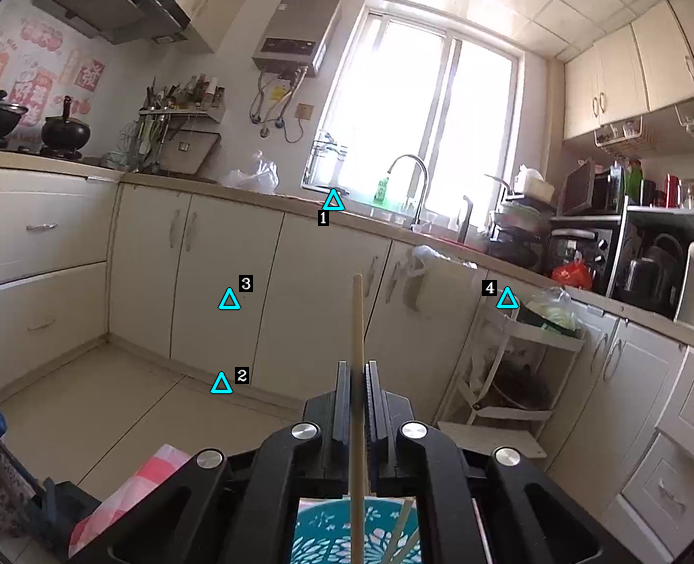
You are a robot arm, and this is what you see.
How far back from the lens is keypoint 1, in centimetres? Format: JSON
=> {"answer_cm": 154.1}
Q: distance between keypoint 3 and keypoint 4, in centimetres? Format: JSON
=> {"answer_cm": 93.9}
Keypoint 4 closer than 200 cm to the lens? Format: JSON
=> {"answer": true}
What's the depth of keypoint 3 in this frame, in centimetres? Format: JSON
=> {"answer_cm": 104.3}
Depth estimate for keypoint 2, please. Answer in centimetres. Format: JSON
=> {"answer_cm": 110.5}
